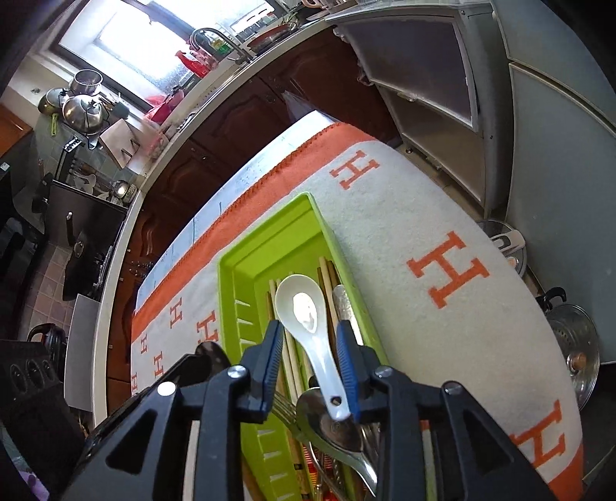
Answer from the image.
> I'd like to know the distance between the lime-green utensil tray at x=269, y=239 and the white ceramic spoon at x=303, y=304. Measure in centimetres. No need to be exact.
Best guess: 7 cm.
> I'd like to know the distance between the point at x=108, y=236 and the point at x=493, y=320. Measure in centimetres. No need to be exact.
Best guess: 129 cm.
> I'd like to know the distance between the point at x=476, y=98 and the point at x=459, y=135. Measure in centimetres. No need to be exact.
Best guess: 20 cm.
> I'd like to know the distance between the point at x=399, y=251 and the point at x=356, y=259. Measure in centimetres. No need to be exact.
Best guess: 4 cm.
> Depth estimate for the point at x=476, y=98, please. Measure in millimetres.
Around 314 mm.
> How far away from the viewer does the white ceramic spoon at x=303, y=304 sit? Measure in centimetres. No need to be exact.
It's 19 cm away.
